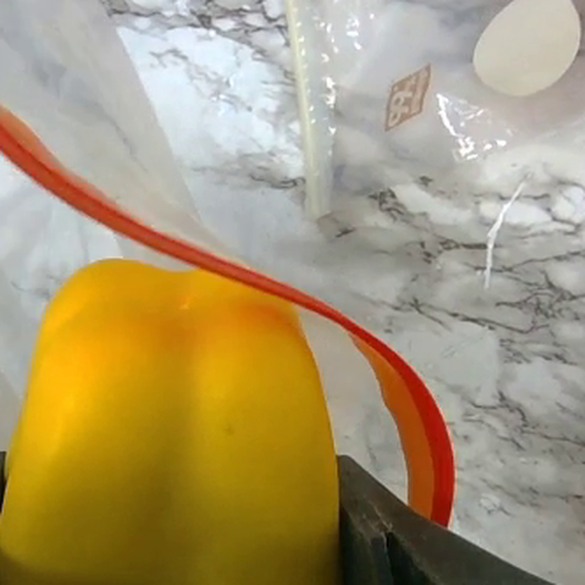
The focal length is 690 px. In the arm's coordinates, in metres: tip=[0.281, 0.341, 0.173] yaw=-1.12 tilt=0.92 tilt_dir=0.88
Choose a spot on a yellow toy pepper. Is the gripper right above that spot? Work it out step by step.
Yellow toy pepper: at (166, 468)
Spot straight below the gripper: (361, 403)
Offset right in the image: about 0.019 m, after correcting for the viewing angle (in raw pixels, the point is left of the landing spot)
Offset up in the image: about 0.007 m, after correcting for the viewing angle (in raw pixels, the point is below the landing spot)
Image right, in the arm's axes = (cos(yaw), sin(yaw)) = (cos(-1.12), sin(-1.12)) = (0.436, -0.900)
Image up, in the arm's axes = (-sin(yaw), cos(yaw)) = (0.900, 0.436)
Move = offset right * image right + offset up * image up = 0.019 * (0.436, -0.900) + 0.007 * (0.900, 0.436) = (0.015, -0.014) m
Goal = tip + move = (0.281, 0.341) + (0.015, -0.014) = (0.296, 0.327) m
Distance to move = sqrt(0.015^2 + (-0.014)^2) = 0.021 m
Lined up (within 0.02 m)? 0.021 >= 0.02, so no
